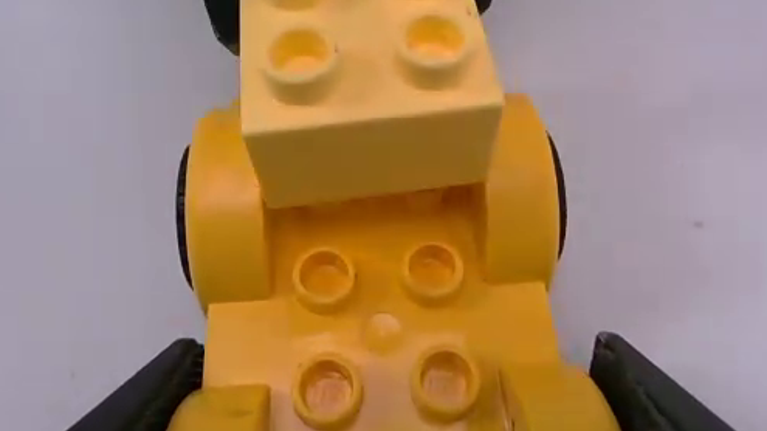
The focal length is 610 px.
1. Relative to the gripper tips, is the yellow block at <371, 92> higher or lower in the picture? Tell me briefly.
In the picture, the yellow block at <371, 92> appears higher than the gripper tips.
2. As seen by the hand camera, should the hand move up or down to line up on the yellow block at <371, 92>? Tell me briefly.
Needs to go up.
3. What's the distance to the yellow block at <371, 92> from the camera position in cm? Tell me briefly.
Roughly 7.5 cm from the viewpoint.
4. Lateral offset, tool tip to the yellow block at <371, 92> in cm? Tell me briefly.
0.3 cm to the left or so.
